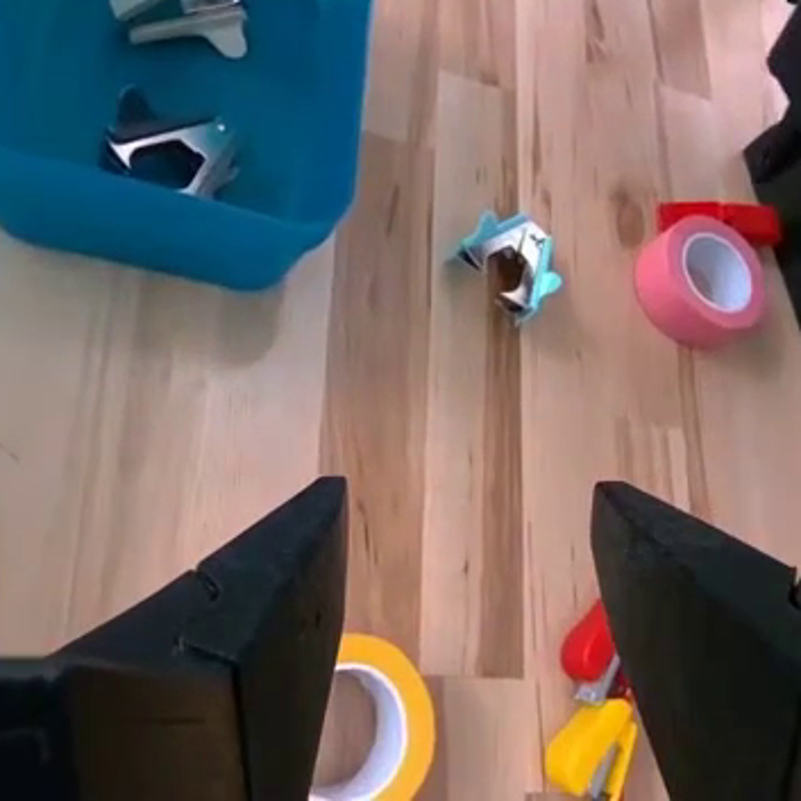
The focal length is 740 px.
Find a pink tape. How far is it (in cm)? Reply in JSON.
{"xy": [702, 271], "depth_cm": 36.5}
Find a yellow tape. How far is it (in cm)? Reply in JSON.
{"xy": [409, 763], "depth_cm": 23.6}
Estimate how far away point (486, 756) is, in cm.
27.1
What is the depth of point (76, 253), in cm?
26.9
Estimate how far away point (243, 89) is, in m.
0.32
